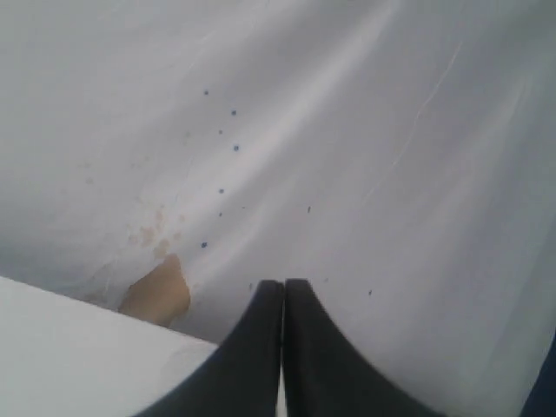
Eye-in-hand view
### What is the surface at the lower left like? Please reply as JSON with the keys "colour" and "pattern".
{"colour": "white", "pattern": "plain"}

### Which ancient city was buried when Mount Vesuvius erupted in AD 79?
Pompeii

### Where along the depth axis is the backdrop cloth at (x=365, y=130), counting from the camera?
81.3 centimetres

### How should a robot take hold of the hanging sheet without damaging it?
Pinch a fold gently, without yanking.

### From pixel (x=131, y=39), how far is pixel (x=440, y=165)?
61.7 centimetres

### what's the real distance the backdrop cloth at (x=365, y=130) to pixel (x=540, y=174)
38.3 centimetres

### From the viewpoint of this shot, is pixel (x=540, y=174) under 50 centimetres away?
no

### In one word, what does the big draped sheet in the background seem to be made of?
Fabric

